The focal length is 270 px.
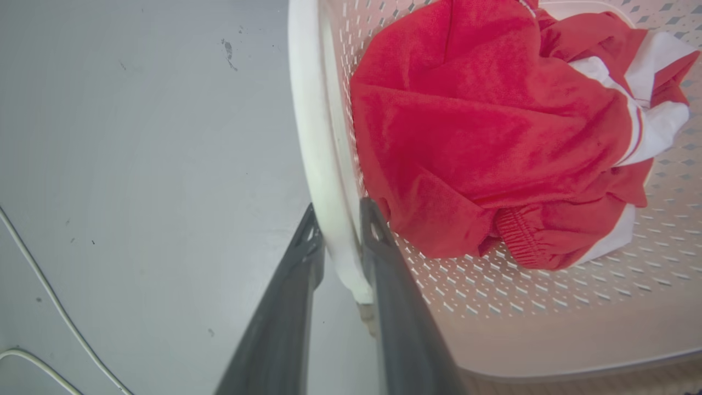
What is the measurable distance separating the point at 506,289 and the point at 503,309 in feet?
0.073

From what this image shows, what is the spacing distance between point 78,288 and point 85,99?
244mm

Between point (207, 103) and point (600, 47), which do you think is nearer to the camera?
point (600, 47)

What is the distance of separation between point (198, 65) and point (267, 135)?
109 millimetres

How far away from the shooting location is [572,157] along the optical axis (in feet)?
0.603

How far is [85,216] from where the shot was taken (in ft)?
1.065

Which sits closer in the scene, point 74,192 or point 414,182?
point 414,182

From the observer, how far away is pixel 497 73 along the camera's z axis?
0.657ft

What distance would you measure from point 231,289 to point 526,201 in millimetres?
313

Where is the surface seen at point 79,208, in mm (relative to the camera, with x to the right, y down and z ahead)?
(-339, 26, 325)

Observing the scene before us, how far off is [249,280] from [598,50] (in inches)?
15.41

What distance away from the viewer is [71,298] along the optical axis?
1.120ft

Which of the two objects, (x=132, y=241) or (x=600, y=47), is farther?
(x=132, y=241)

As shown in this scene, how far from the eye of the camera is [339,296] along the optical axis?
29.6 centimetres

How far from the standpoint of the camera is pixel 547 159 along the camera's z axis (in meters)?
0.189

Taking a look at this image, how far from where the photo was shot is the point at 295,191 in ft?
0.965

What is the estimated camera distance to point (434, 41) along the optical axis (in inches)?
8.65

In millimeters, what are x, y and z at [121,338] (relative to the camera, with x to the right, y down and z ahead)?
(-299, 197, 339)

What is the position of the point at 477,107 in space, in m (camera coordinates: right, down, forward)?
(0.093, -0.059, 0.195)

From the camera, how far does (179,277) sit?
320 millimetres

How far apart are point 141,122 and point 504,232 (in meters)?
0.387
